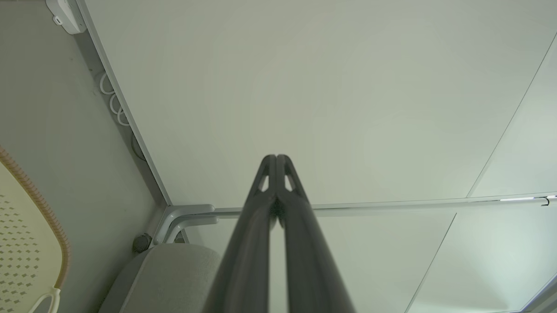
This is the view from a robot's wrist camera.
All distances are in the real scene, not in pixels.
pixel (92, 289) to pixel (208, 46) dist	71.4cm.
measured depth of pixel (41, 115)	47.7cm.
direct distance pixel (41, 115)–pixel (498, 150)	129.2cm.
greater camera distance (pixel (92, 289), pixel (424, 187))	Pixel (424, 187).
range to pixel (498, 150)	73.4cm.
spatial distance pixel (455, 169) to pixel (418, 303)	107.3cm.
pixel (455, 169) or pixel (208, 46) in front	Pixel (208, 46).
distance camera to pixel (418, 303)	139.2cm.
